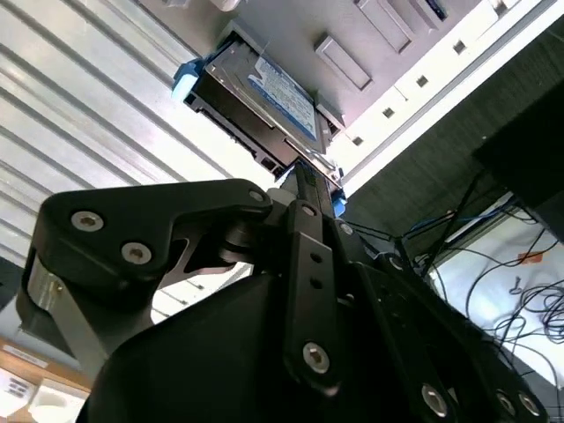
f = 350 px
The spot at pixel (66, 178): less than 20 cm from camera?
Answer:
no
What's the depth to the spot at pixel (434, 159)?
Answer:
120.4 cm
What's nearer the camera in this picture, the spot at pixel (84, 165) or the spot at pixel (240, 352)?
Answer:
the spot at pixel (240, 352)
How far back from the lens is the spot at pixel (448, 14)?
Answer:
28.0 cm
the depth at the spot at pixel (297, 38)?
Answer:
29.5 cm
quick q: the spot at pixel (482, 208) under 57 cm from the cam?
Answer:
no
